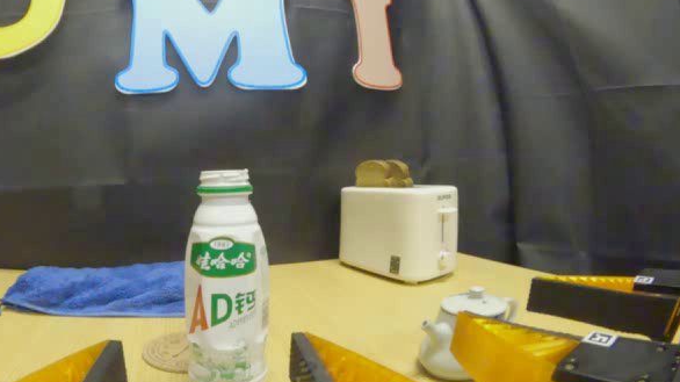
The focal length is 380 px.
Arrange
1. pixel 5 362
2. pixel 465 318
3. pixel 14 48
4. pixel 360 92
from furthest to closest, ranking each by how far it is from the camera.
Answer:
pixel 360 92 → pixel 14 48 → pixel 5 362 → pixel 465 318

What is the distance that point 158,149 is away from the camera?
594 millimetres

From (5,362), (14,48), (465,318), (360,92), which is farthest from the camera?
(360,92)

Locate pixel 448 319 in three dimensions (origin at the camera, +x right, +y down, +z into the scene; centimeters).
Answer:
(10.1, 11.9, 29.4)

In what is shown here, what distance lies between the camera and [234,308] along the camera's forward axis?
0.234 m

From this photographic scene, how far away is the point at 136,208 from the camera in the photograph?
23.06 inches

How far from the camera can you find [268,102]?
67.8cm

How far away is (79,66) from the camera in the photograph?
1.706ft

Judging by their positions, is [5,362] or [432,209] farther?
[432,209]

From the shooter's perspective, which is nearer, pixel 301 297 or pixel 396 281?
pixel 301 297

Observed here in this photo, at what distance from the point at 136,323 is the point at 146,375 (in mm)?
137

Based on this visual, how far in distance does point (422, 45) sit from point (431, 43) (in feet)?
0.111

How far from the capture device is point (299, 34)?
713 mm

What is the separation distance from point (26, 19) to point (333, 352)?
0.799 meters

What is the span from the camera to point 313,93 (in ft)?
2.384

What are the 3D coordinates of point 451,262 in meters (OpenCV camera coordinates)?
(0.203, 0.137, 0.625)

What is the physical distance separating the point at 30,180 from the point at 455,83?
0.999 meters

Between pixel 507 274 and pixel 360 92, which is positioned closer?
pixel 507 274

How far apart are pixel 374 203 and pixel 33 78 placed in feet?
2.227

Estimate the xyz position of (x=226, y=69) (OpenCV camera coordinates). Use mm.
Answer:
(-197, -257, 638)

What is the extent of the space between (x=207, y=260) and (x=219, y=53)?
0.543 metres

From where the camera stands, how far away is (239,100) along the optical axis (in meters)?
0.652

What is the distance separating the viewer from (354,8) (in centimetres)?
77.5
